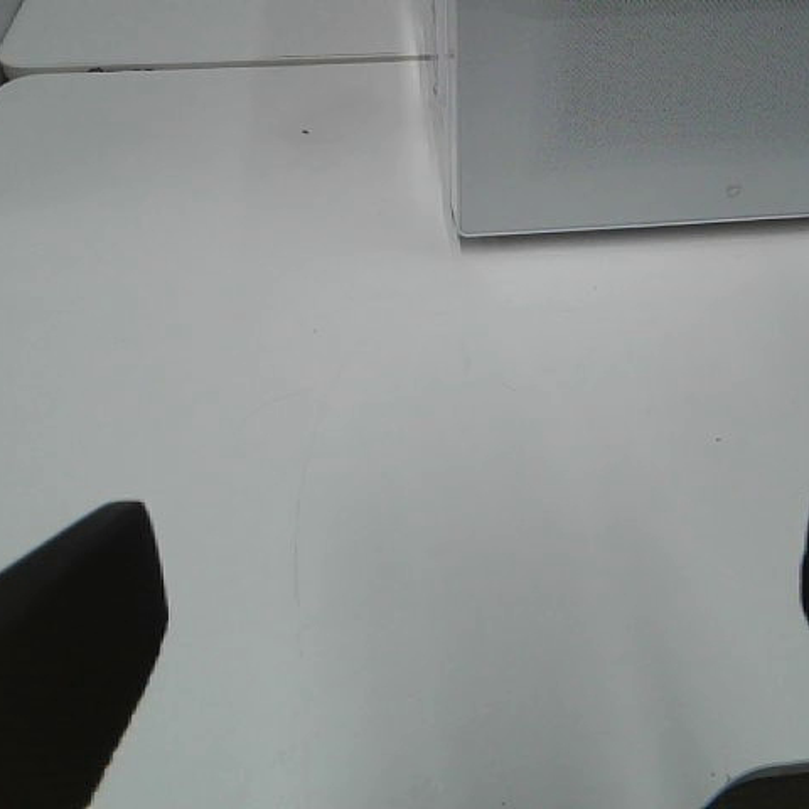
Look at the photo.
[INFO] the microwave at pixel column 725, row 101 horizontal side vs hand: right
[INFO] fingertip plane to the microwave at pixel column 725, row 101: 40.7 cm
